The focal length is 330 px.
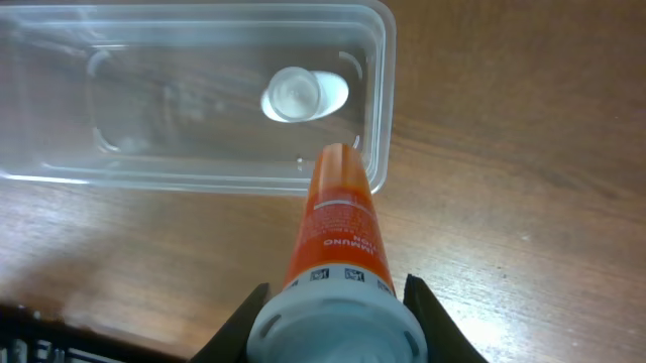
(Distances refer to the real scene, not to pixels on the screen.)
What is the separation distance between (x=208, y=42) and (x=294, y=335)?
32.5 centimetres

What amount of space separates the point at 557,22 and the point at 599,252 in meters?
0.23

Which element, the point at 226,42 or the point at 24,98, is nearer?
the point at 226,42

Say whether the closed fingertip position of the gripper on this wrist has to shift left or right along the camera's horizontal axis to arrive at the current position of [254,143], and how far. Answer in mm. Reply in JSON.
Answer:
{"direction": "left", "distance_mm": 67}

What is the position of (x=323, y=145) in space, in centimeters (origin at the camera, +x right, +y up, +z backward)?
(0.3, 3.5, -33.4)

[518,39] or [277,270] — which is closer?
[518,39]

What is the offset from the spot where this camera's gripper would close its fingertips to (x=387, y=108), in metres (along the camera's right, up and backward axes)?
(0.066, 0.105, -0.226)

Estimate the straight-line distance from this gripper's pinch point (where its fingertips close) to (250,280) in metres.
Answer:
0.30

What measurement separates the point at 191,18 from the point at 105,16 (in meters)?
0.09

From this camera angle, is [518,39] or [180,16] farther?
[180,16]

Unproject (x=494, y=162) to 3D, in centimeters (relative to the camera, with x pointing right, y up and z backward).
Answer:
(17.1, 1.7, -32.1)

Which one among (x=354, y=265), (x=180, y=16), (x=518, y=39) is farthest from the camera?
(x=180, y=16)

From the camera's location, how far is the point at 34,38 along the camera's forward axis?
34.1 cm

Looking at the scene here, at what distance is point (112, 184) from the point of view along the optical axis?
0.36m

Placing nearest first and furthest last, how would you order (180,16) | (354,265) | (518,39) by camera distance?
(354,265) → (518,39) → (180,16)

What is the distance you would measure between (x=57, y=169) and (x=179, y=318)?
0.725 ft

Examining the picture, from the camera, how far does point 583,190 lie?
0.32m

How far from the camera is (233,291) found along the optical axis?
1.235ft

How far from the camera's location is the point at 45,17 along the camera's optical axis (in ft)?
1.10

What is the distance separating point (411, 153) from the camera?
0.33 metres

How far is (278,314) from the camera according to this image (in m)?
0.07

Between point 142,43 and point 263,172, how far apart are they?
18.0 centimetres

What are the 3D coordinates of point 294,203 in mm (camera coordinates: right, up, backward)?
(-27, -24, -349)

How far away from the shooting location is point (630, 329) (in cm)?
34.0

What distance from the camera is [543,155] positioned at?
31.6 cm

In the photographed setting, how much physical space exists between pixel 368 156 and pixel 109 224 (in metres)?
0.30

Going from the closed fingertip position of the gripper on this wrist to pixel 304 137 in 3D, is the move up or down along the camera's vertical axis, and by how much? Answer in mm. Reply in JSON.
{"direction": "up", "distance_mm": 78}
